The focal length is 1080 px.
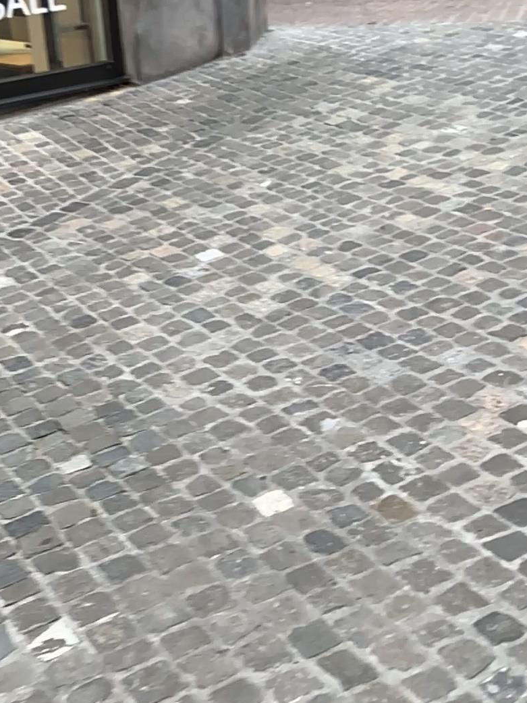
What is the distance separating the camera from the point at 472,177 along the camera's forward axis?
4592 millimetres

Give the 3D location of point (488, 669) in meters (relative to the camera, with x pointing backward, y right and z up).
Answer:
(-1.98, 0.42, -0.59)

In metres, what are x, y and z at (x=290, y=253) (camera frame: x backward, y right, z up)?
(-4.11, 0.10, 0.37)

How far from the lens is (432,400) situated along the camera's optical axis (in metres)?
2.95

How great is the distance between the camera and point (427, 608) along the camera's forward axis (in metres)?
2.17

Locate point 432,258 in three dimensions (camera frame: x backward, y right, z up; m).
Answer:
(-3.87, 0.60, 0.32)

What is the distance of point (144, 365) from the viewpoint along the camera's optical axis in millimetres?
3416

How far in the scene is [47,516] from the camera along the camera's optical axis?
267 centimetres

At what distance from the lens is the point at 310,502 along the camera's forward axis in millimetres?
2571

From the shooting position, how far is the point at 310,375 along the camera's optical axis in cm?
319

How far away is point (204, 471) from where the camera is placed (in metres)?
2.76

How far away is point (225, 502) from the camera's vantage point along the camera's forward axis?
262 cm
